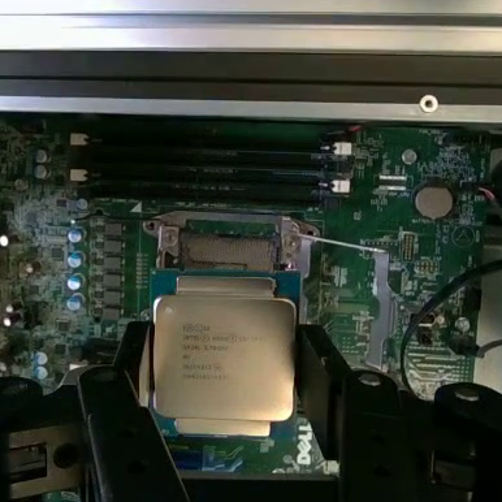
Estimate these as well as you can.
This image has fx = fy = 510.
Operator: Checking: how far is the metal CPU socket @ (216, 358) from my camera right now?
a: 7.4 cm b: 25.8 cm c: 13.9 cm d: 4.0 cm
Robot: c
